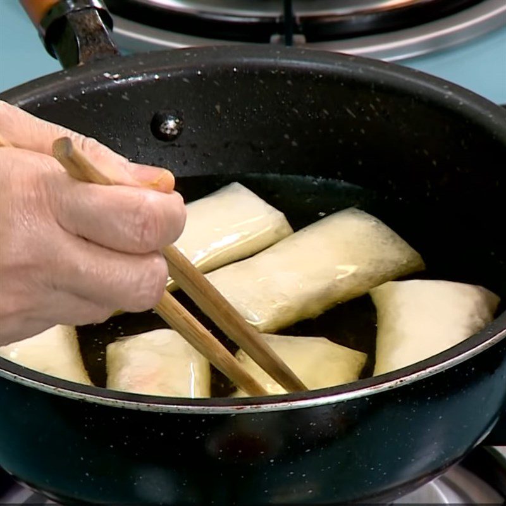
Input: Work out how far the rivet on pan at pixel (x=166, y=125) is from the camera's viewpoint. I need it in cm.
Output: Approximately 62.2 centimeters.
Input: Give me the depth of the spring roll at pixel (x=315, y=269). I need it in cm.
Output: 58.1 centimeters.
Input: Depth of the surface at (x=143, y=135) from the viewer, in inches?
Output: 24.4 inches, roughly.
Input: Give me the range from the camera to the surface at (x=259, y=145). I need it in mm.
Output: The depth is 633 millimeters.
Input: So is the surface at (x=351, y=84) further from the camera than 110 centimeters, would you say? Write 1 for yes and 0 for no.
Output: 0
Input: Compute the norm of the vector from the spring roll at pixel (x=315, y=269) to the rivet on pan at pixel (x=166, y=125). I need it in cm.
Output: Looks like 10.5 centimeters.
